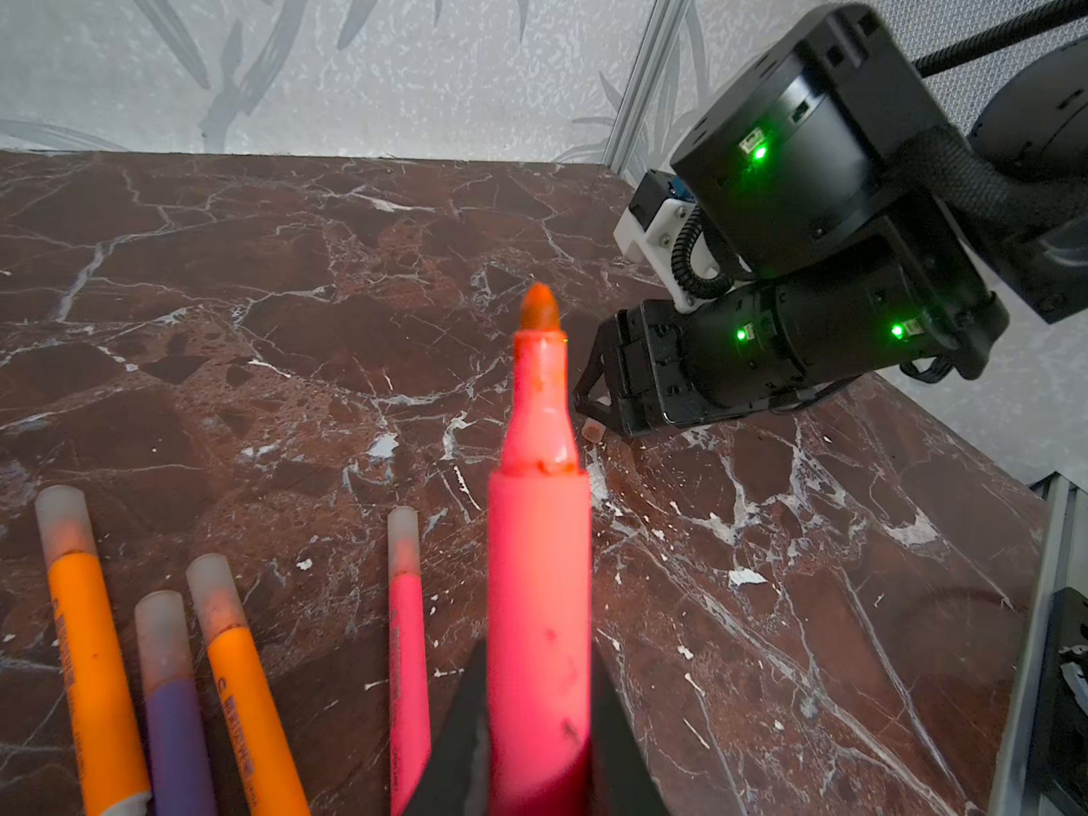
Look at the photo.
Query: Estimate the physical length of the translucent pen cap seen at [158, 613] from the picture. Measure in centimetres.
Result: 3.4 cm.
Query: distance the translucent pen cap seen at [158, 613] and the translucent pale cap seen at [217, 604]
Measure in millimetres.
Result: 20 mm.
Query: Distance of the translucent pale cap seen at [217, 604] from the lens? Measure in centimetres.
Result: 19.1 cm.
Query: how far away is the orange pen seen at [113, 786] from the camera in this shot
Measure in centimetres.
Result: 14.9 cm.
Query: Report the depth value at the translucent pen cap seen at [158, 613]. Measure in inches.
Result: 7.2 in.
